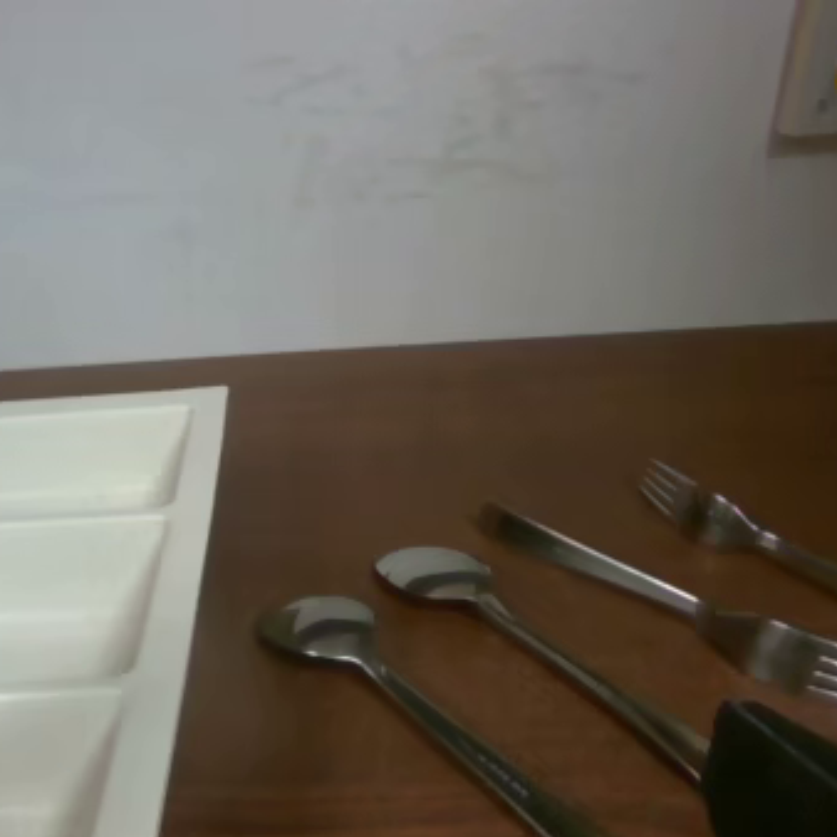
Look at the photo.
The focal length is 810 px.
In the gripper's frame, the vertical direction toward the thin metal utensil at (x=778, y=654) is down.
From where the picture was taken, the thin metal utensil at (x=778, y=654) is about 12.6 inches away.
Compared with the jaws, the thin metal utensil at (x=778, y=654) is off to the right.
